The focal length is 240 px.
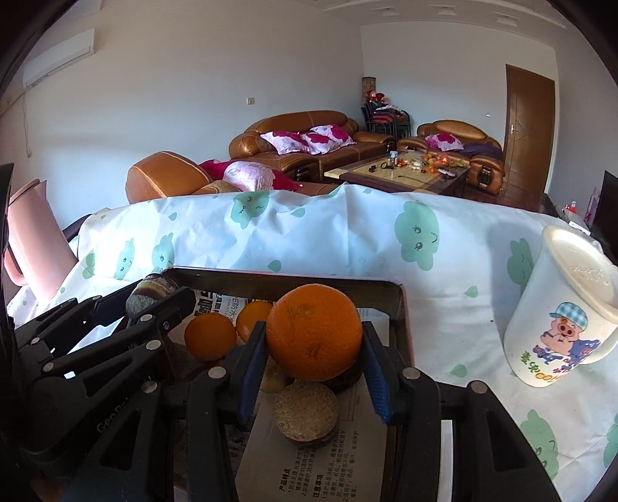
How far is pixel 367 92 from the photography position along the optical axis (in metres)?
3.27

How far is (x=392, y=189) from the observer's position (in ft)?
4.18

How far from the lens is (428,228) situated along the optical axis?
0.20 metres

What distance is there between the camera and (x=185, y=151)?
200.0 centimetres

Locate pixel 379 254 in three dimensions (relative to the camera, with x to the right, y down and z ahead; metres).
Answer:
(0.061, -0.010, 0.207)

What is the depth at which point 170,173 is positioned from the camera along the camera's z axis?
101.3 cm

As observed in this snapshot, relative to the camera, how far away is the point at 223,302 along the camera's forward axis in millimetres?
199

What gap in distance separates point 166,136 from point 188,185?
4.654 feet

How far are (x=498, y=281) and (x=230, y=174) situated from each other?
135.4 centimetres

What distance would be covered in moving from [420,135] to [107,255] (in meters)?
4.03

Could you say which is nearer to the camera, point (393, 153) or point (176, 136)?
point (393, 153)

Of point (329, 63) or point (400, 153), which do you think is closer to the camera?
point (400, 153)

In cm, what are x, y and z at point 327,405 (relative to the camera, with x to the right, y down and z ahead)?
(0.8, 7.0, 10.4)

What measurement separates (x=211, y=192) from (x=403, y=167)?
4.520ft

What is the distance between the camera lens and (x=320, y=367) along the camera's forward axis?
9.3 centimetres

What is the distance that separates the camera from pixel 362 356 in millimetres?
101

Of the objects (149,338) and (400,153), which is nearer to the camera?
(149,338)
